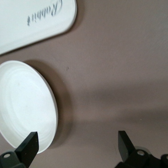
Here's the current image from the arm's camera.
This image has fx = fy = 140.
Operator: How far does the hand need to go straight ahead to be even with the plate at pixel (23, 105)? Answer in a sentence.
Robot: The approach depth from the fingertips to the plate at pixel (23, 105) is about 0.14 m.
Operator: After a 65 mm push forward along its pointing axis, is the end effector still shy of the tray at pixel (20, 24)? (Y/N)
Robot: Y
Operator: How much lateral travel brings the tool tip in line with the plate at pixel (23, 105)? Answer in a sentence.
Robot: In the left-right direction, the plate at pixel (23, 105) is displaced from the claw by 0.13 m left.
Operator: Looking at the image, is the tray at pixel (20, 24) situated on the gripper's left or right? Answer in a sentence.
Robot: To grasp the tray at pixel (20, 24), the jaws have to slide left.
